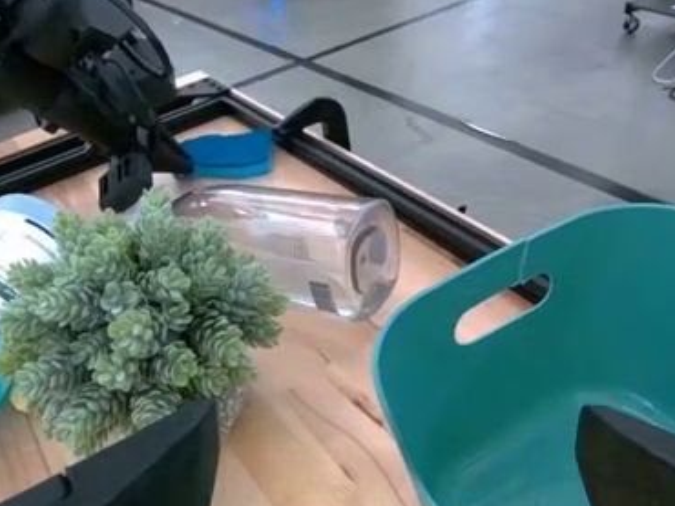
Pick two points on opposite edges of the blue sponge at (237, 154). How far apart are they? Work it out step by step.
Real size ≈ 8.6 cm
Endpoints: (192, 160), (272, 151)
Size in the image = √((272 - 192)² + (160 - 151)²) = 81 px
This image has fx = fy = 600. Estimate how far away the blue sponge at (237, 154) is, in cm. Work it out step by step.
Depth = focal length · real size / size in the image = 600 · 8.6 / 81 = 63.7 cm
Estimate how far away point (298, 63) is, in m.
3.333
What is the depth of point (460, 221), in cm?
48.3
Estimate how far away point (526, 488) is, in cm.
31.9
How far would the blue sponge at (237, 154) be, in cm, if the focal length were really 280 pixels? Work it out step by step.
Depth = focal length · real size / size in the image = 280 · 8.6 / 81 = 29.7 cm
